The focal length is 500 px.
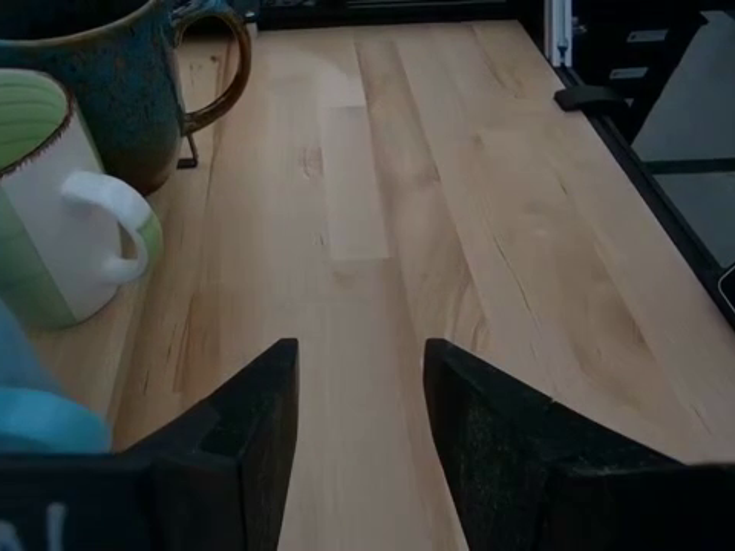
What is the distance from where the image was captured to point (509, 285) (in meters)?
0.339

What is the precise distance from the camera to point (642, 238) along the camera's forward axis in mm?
374

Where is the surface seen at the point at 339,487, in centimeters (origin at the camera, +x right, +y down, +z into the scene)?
(-1.5, 10.7, 24.8)

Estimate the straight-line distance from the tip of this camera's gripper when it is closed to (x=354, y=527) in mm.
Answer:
163

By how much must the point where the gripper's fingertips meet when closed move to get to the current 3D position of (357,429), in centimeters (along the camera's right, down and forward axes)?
(-0.6, 6.3, 15.8)

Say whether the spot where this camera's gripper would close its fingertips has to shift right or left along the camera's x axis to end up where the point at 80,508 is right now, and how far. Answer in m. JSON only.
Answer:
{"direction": "left", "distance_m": 0.021}

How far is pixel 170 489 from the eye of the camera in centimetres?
3.7

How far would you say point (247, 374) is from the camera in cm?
8.4

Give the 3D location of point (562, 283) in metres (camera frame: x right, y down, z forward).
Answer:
(0.129, 0.006, 0.343)

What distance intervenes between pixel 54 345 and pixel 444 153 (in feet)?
1.060

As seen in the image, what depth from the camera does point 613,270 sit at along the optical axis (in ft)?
1.159

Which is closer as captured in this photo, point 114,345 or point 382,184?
point 114,345

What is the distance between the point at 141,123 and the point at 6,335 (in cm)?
16.1

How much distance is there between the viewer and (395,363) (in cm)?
29.5

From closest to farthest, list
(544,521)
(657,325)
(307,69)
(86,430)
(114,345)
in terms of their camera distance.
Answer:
1. (544,521)
2. (86,430)
3. (114,345)
4. (657,325)
5. (307,69)

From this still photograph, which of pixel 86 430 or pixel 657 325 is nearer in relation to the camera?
pixel 86 430

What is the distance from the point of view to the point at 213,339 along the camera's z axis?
0.973ft

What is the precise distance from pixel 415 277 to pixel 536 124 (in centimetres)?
21.7

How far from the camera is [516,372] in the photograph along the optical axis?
0.298 metres

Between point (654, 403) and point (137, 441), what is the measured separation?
28.7 centimetres

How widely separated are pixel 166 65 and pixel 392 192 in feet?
0.618

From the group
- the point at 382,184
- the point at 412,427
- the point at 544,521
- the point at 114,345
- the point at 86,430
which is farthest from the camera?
the point at 382,184

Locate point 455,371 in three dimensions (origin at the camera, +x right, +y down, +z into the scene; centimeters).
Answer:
(1.5, 1.7, 8.9)

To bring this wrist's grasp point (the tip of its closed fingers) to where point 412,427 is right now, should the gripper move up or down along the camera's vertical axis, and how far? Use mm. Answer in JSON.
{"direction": "down", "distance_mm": 63}

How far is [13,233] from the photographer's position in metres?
0.180

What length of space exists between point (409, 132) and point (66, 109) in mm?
306

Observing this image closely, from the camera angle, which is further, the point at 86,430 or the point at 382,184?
the point at 382,184
